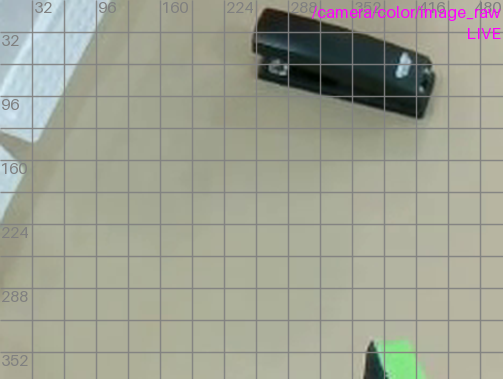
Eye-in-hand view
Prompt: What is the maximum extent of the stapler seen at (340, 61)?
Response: Around 0.116 m.

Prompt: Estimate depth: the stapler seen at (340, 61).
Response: Around 0.468 m.

